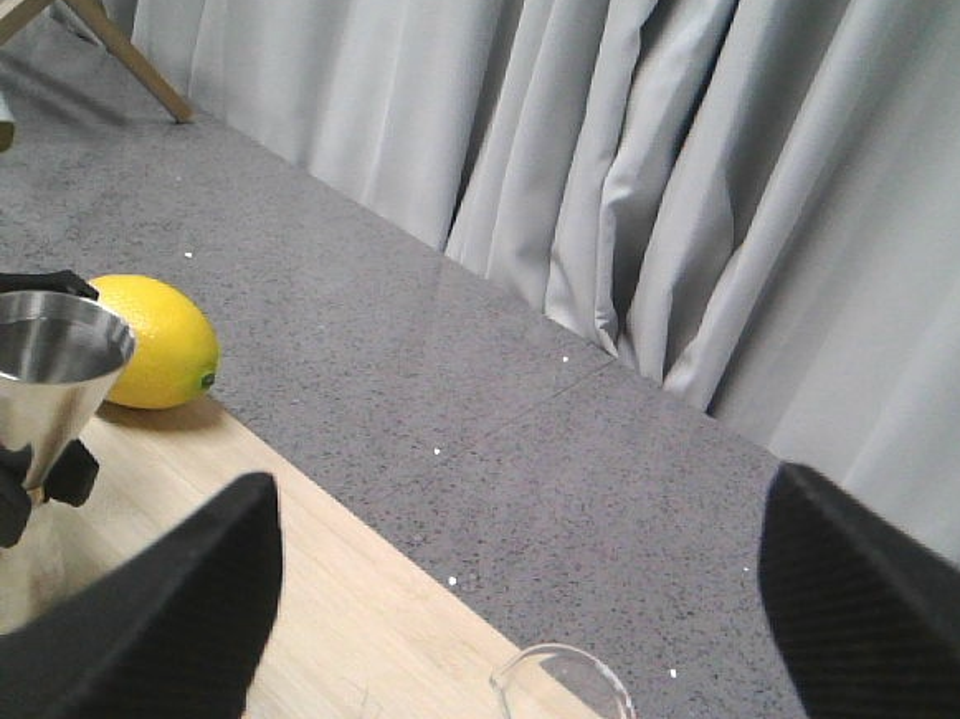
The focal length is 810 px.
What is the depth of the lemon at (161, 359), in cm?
42.0
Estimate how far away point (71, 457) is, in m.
0.277
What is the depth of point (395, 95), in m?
0.762
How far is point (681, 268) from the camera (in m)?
0.627
